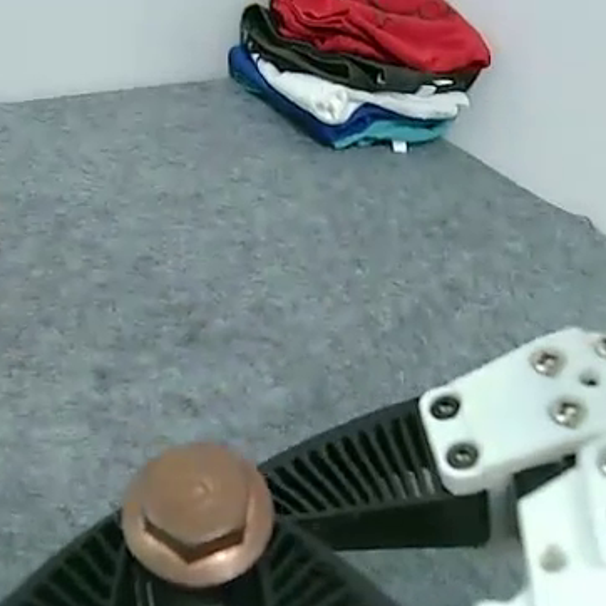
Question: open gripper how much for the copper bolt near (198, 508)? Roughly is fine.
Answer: Approximately 2 cm

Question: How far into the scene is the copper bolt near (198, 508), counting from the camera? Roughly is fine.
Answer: Approximately 11 cm

